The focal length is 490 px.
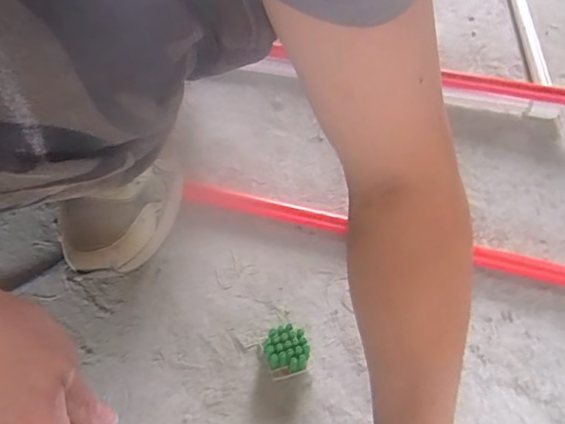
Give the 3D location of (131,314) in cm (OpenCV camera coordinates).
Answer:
(-14.6, 9.9, 46.4)

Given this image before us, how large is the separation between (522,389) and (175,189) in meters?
0.38

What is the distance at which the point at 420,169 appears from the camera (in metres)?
0.31

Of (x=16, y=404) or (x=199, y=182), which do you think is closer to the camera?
(x=16, y=404)

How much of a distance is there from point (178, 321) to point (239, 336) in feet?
0.20

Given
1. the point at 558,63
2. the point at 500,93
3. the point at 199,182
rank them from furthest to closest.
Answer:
the point at 558,63, the point at 500,93, the point at 199,182

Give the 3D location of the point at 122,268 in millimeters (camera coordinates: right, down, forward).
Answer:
(-157, 55, 470)

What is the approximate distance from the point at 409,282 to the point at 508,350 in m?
0.22

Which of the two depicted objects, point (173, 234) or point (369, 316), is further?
point (173, 234)

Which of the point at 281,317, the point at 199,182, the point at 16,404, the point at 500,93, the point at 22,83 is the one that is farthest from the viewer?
the point at 500,93

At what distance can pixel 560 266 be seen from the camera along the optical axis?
52.0cm

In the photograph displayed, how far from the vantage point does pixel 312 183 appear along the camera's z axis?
0.57 metres

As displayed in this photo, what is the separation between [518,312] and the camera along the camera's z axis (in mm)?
500

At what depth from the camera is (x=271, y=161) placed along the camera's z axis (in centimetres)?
59.6

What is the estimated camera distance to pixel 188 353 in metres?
0.45

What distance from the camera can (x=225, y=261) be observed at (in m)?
0.51

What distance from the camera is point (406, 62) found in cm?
26.0

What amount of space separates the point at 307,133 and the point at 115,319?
321mm

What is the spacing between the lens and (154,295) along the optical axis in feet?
1.56

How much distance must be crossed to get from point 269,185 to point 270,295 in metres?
0.14

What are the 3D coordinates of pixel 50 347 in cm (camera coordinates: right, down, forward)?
(-15.0, 8.7, 30.7)

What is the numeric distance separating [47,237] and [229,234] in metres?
0.20

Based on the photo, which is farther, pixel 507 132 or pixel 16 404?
pixel 507 132
